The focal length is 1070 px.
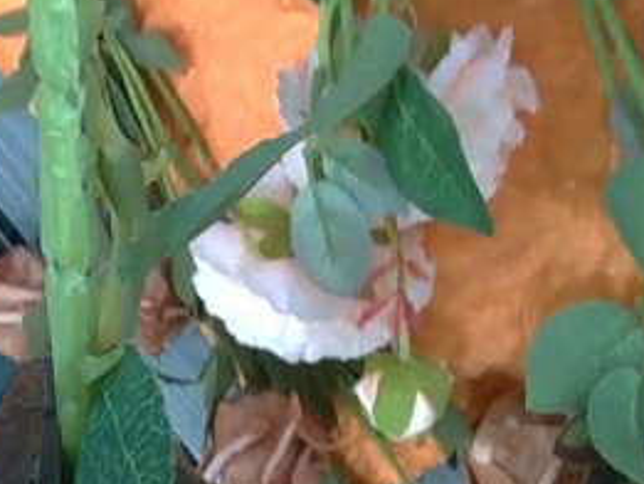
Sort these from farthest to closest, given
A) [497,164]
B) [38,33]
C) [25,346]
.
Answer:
[25,346], [497,164], [38,33]

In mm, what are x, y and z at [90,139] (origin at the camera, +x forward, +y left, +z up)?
(90, 20, 9)

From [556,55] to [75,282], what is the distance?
0.286 meters

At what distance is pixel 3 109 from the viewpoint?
14.76 inches

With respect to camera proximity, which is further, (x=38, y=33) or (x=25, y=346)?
(x=25, y=346)

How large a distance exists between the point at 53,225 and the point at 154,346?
29.2 centimetres

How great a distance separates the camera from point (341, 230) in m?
0.313

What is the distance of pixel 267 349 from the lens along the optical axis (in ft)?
1.178

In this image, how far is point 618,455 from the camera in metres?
0.326

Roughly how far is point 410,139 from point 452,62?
0.086ft

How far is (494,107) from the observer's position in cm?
31.6

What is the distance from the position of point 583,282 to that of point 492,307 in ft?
0.097

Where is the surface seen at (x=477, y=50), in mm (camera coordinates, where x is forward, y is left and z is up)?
(322, -42, 55)

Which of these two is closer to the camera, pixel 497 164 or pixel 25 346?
pixel 497 164

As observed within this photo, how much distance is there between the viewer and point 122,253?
0.333 feet

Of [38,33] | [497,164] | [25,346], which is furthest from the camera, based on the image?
[25,346]

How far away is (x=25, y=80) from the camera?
1.218 feet

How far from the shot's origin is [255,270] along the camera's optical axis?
0.323m

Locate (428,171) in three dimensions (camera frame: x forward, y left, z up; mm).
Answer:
(309, -28, 19)

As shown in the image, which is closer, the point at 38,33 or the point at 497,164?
the point at 38,33

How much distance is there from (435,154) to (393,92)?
0.023 meters

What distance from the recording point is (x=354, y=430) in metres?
0.388

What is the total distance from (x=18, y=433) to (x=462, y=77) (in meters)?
0.232
